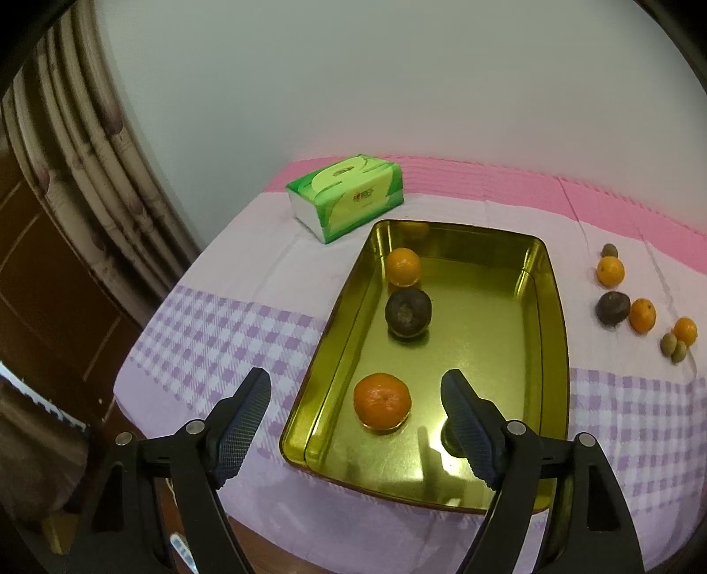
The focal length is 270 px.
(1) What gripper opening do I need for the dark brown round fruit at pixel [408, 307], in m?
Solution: I'd say 0.039 metres.
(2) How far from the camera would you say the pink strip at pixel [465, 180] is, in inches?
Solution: Close to 15.4 inches.
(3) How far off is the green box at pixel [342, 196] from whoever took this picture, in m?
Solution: About 0.307 metres.
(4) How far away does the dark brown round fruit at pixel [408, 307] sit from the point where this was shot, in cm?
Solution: The dark brown round fruit at pixel [408, 307] sits about 21.9 centimetres away.
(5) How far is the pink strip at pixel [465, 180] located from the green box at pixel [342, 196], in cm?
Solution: Around 22.6 centimetres, point to point.
